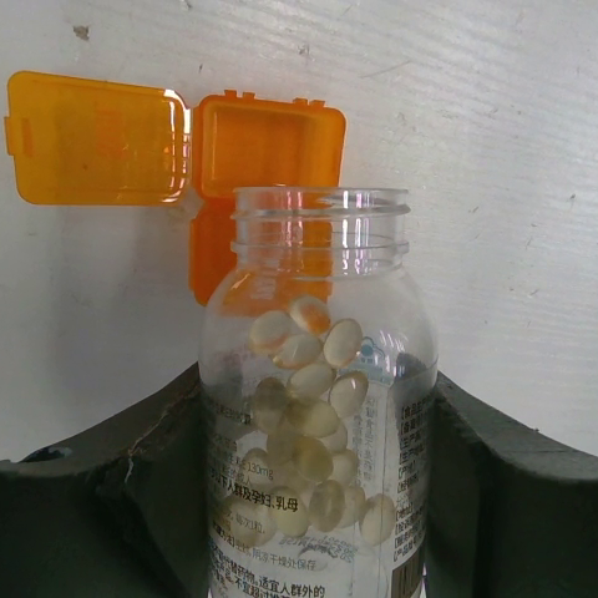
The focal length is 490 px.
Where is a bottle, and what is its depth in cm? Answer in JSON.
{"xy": [319, 349], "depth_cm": 9.2}
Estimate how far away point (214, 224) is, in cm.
13.4
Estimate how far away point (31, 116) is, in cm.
10.5
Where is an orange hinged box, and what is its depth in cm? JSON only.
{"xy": [89, 142], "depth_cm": 11.2}
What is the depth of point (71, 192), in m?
0.114
